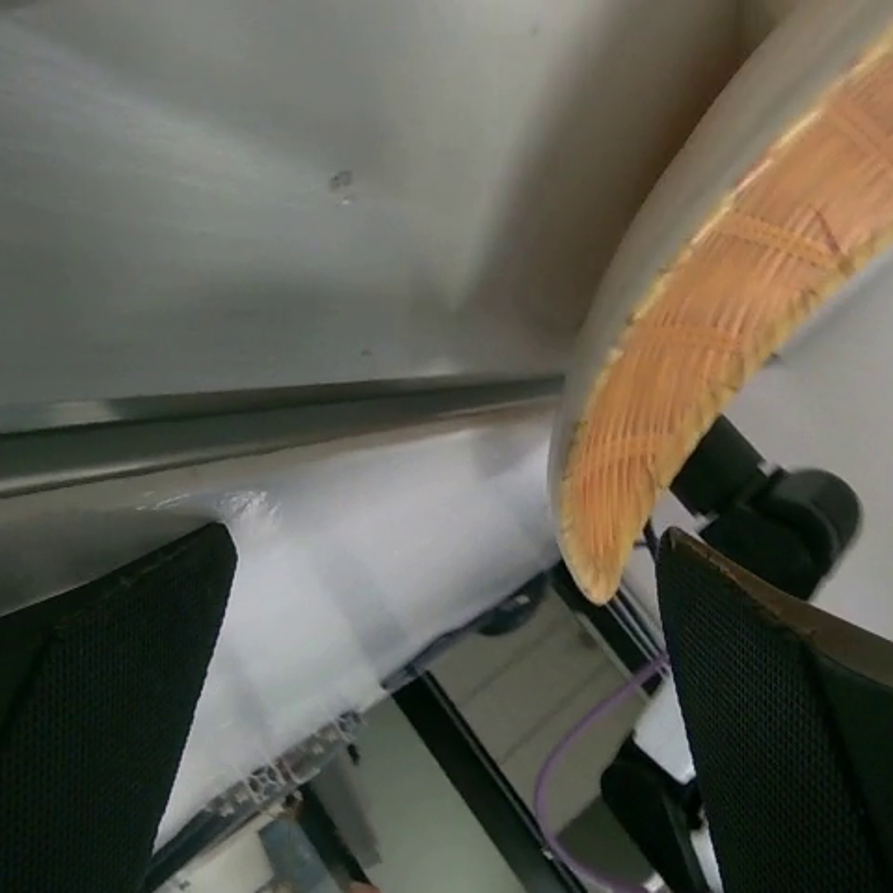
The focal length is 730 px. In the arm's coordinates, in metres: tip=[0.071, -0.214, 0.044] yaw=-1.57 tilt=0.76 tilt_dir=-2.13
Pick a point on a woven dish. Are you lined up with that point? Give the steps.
Woven dish: pixel (871, 110)
Going straight down, the gripper lands at: (329, 396)
Error right in the image ~ 0.181 m
Error up in the image ~ -0.025 m (measured in the arm's xy plane; from this camera angle, the point appears above the landing spot)
Image right, in the arm's axes = (cos(yaw), sin(yaw)) = (cos(-1.57), sin(-1.57)) = (0.001, -1.000)
Image up, in the arm's axes = (-sin(yaw), cos(yaw)) = (1.000, 0.001)
Move = error right * image right + error up * image up = 0.181 * (0.001, -1.000) + (-0.025) * (1.000, 0.001) = (-0.025, -0.181) m
Target = tip + move = (0.071, -0.214) + (-0.025, -0.181) = (0.046, -0.395) m
Distance to move = sqrt((-0.025)**2 + (-0.181)**2) = 0.183 m
Lined up (within 0.02 m)? 0.183 >= 0.02, so no
